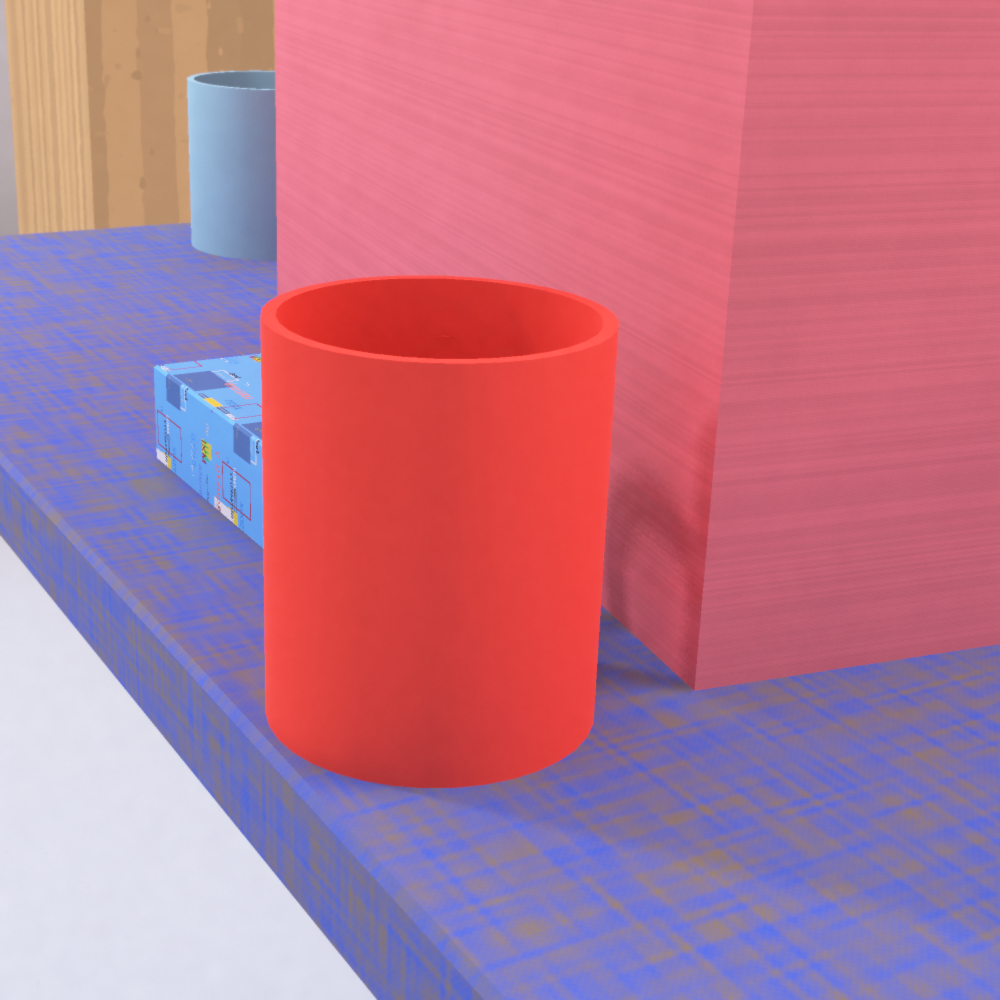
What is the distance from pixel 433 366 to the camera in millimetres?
309

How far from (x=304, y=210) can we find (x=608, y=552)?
0.949ft

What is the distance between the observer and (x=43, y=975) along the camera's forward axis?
54.62 inches

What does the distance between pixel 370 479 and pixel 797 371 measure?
0.343ft

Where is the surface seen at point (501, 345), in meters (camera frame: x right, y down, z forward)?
(0.000, -0.035, 0.377)

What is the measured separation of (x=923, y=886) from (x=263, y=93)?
558 millimetres

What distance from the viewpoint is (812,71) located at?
1.124ft

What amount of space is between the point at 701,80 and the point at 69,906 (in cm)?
128.4

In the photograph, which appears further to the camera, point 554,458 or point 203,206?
point 203,206

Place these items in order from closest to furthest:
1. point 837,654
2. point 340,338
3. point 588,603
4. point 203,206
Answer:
point 588,603
point 340,338
point 837,654
point 203,206

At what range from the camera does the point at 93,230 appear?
2.781ft

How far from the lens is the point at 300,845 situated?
1.124ft

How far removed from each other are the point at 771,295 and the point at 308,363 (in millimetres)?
104

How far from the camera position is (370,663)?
0.332 metres

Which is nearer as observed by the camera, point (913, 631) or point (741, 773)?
point (741, 773)

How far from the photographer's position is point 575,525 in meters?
0.335

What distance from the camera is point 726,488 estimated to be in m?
0.370

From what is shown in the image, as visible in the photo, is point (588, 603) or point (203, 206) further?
point (203, 206)

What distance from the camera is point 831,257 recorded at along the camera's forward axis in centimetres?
36.0

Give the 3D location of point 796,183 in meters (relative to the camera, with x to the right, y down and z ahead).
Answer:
(0.062, -0.066, 0.350)

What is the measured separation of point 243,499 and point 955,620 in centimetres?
19.2

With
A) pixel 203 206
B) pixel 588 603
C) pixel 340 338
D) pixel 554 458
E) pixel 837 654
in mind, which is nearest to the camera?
pixel 554 458

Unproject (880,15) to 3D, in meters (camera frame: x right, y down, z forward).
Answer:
(0.078, -0.100, 0.344)
